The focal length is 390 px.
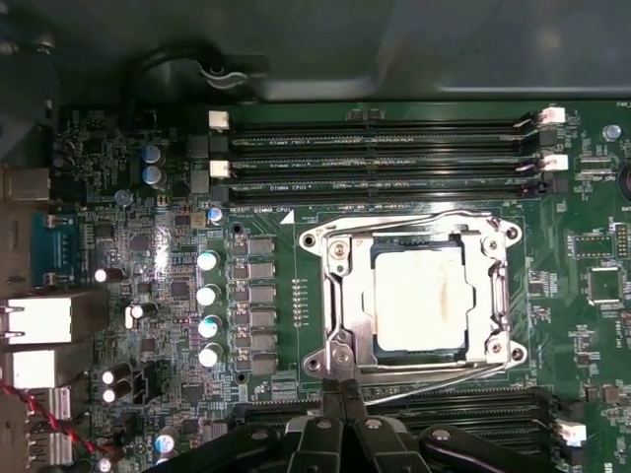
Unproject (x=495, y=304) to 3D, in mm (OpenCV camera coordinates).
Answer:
(80, 29, 174)

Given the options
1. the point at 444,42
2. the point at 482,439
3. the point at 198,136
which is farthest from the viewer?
the point at 198,136

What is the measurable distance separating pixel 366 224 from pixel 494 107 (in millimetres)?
81

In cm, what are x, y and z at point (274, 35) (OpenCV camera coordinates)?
(-1.4, -7.0, 13.2)

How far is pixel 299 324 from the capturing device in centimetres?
17.4

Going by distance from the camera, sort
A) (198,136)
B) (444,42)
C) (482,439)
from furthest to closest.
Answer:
(198,136) > (444,42) > (482,439)

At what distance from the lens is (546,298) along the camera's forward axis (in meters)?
0.181

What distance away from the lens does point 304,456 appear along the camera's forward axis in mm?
88

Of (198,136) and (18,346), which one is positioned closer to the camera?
(18,346)

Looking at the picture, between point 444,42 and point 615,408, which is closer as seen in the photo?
point 444,42

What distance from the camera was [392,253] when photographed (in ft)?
0.556

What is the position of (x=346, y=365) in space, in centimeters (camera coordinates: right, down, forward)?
(1.3, 5.4, 17.0)

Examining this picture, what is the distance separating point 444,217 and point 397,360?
0.067 m

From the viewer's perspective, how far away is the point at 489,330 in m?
0.173

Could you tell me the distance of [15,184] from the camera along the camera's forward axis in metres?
0.147

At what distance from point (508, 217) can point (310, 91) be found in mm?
108

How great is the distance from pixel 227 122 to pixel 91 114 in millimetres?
68

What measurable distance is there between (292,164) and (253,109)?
0.099 feet

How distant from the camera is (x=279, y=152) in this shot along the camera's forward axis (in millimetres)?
174

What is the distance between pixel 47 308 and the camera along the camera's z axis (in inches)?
5.57

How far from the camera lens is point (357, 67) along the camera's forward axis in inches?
6.11

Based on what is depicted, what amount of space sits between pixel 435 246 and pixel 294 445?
10.5 centimetres
